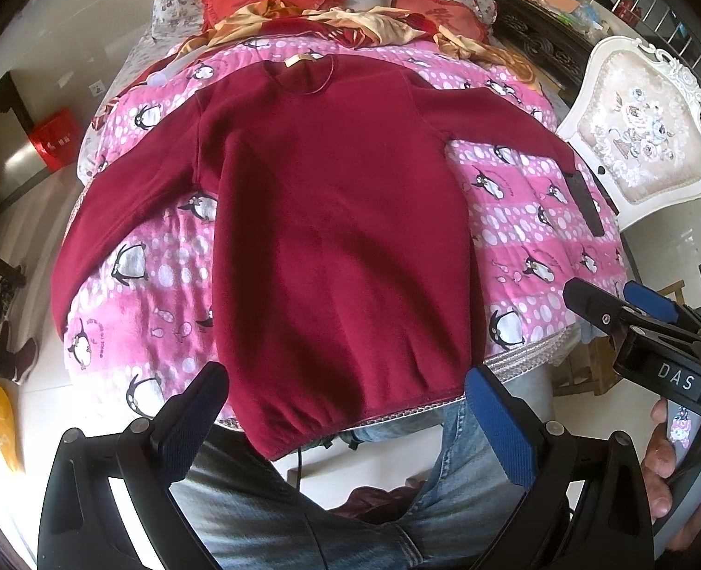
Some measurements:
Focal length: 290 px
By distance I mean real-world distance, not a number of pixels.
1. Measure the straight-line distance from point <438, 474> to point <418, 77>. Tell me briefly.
Roughly 576 mm.
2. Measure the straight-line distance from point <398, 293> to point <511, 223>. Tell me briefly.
Roughly 231 mm.
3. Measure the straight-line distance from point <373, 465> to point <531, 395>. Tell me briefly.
Roughly 587 mm.
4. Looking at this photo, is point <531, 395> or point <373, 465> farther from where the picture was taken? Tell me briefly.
I think point <373, 465>.
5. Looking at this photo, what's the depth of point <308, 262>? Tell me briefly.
About 281 mm.
